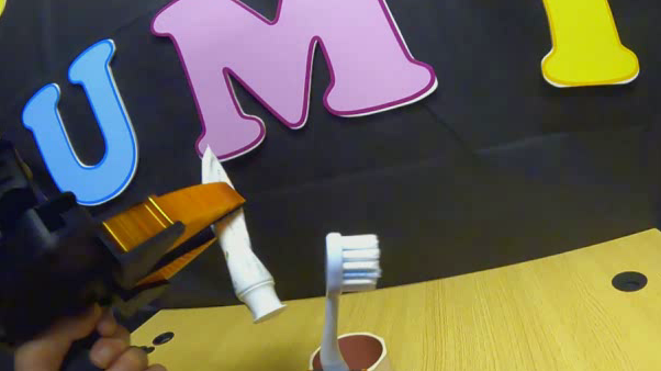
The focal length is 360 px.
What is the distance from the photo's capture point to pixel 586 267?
412mm

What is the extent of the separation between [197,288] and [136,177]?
1.042 ft

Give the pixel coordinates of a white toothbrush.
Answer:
(335, 267)

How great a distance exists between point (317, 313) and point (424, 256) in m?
0.22

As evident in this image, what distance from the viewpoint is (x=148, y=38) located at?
1.553ft

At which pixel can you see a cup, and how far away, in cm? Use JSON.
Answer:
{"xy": [354, 353], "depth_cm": 31.8}

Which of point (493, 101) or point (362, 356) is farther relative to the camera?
point (493, 101)

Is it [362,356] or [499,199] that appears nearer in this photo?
[362,356]

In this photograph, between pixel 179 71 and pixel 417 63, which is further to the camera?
pixel 179 71

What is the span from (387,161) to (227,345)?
17.44 inches

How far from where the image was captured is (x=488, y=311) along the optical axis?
1.371 feet

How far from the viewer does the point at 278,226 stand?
1.849ft

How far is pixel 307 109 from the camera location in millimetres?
467

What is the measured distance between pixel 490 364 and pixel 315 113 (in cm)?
41.4

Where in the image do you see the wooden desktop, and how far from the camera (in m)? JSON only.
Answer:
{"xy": [562, 363], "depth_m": 0.262}

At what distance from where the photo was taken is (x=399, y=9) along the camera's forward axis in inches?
15.84

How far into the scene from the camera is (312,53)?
1.448 ft

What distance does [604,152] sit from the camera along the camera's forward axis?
0.39 m

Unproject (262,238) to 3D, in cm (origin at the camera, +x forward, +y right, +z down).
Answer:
(58.3, -11.4, 10.1)

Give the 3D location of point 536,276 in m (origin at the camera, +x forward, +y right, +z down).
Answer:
(0.452, 0.312, 0.147)
